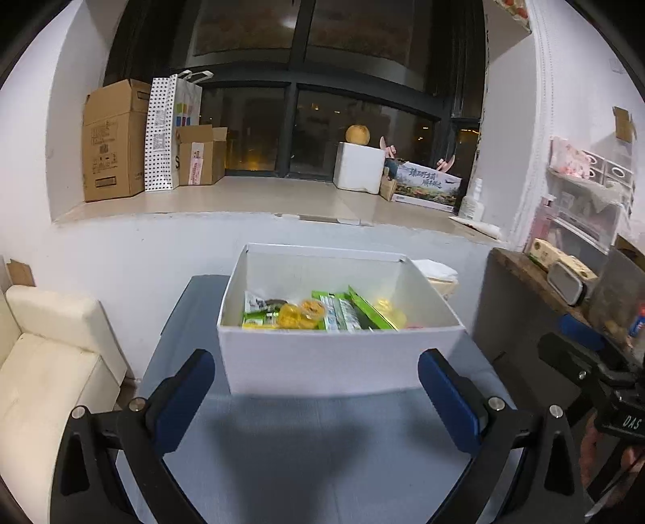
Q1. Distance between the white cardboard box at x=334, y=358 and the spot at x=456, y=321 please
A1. 16.5cm

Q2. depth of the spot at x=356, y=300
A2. 41.3cm

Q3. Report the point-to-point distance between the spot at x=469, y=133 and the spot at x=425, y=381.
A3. 117.6cm

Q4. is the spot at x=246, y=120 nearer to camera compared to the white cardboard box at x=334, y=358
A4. no

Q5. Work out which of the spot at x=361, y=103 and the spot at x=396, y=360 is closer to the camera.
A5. the spot at x=396, y=360

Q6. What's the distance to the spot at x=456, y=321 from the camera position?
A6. 27.9cm

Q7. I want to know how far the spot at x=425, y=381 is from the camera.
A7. 10.0cm

